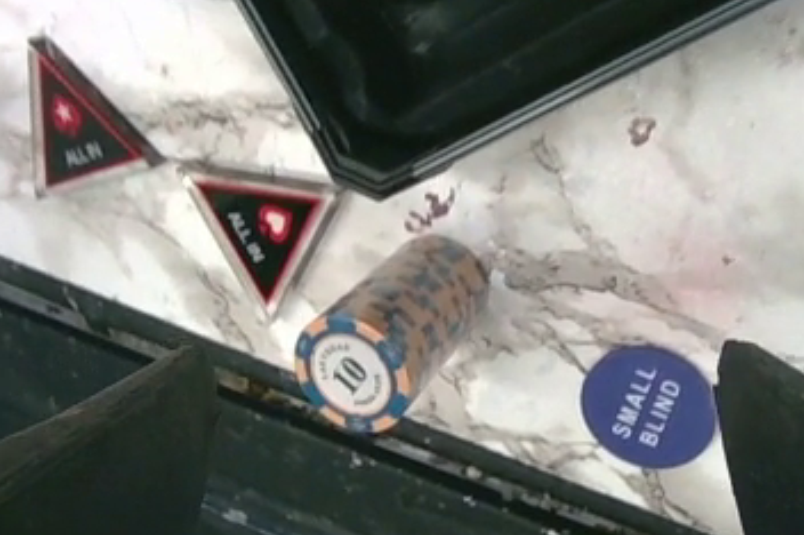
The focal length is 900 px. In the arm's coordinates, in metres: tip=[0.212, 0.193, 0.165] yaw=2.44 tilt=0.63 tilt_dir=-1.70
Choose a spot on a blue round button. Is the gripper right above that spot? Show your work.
Blue round button: pixel (647, 401)
Where the gripper would land: (664, 150)
Error right in the picture ≈ -0.003 m
Error up in the picture ≈ -0.090 m
Picture right, in the arm's axes = (cos(yaw), sin(yaw)) = (cos(2.44), sin(2.44)) = (-0.764, 0.645)
Picture up, in the arm's axes = (-sin(yaw), cos(yaw)) = (-0.645, -0.764)
Move = error right · picture right + error up · picture up = -0.003 · (-0.764, 0.645) + (-0.090) · (-0.645, -0.764) = (0.060, 0.067) m
Goal = tip + move = (0.212, 0.193) + (0.060, 0.067) = (0.272, 0.260) m
Distance to move = √(0.060² + 0.067²) = 0.090 m
Lined up (within 0.02 m)? 0.090 ≥ 0.02, so no
